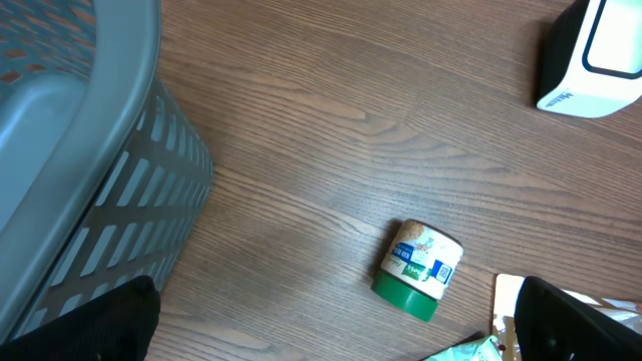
Operator: If you swept your gaze across the photo from one side edge to the other, which edge, left or right, should you start from to reach the grey slatted plastic basket @ x=94, y=159 as late as possible?
Robot: right
Operator: If a crop mistakenly cut the part of the grey slatted plastic basket @ x=94, y=159 out of the photo, which half was kept, left or right?
Robot: right
